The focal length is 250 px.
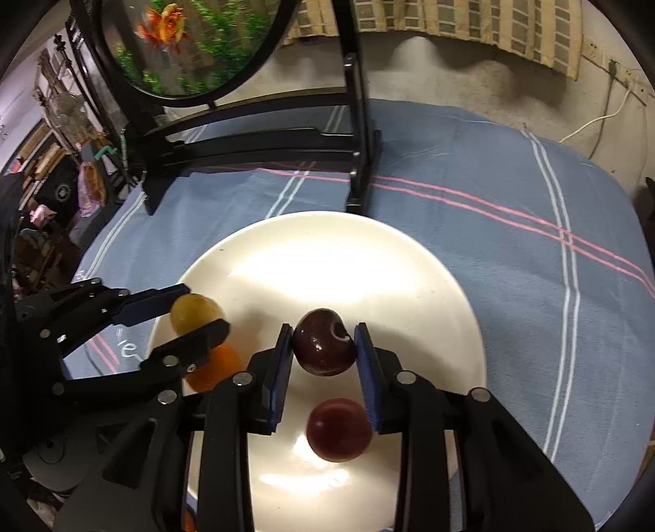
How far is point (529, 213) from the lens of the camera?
18.2cm

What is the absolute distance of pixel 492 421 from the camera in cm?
5.2

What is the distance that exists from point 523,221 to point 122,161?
6.463 feet

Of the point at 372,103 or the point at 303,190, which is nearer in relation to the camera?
the point at 303,190

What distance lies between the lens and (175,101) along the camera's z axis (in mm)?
218

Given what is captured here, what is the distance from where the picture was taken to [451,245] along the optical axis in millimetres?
192

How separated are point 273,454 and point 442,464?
5.77 inches

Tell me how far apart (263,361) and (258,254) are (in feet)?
0.457

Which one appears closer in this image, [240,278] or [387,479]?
[387,479]

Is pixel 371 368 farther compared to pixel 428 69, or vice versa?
pixel 428 69

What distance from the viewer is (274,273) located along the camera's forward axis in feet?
0.692

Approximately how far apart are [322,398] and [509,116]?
927 millimetres

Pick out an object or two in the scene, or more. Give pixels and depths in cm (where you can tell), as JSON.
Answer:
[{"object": "white plate", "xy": [348, 254], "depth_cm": 19.8}, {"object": "black wooden stand", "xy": [245, 139], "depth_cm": 26.6}, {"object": "dark red plum", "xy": [323, 342], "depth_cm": 10.3}, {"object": "yellow-green fruit", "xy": [196, 313], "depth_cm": 13.6}, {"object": "orange", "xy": [213, 368]}]

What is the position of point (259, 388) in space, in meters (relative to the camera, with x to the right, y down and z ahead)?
(-0.022, 0.040, 0.074)

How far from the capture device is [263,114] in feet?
1.277

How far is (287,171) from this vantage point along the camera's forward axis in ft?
0.974

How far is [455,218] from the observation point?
203 millimetres

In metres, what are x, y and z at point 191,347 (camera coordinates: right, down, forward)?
(-0.068, 0.041, 0.111)
